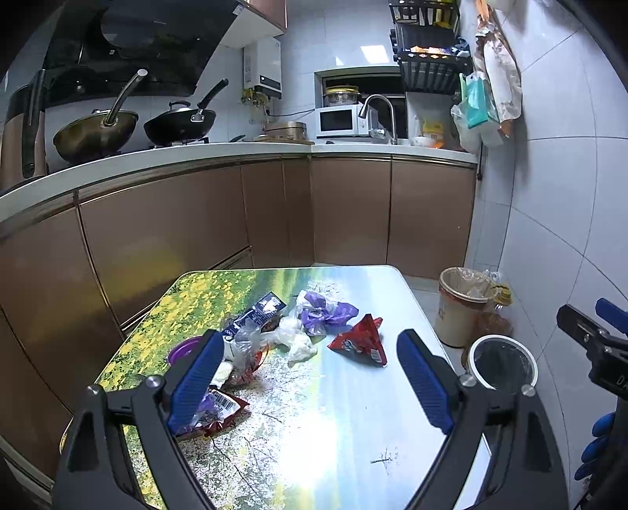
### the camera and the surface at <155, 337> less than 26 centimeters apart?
No

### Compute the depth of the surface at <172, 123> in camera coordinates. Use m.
Approximately 0.687 meters

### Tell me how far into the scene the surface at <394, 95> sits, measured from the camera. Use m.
Approximately 1.579 meters

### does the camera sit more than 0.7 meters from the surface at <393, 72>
Yes

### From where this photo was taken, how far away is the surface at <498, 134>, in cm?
Approximately 64.0 centimeters

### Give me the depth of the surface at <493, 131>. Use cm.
Approximately 65.2 centimeters

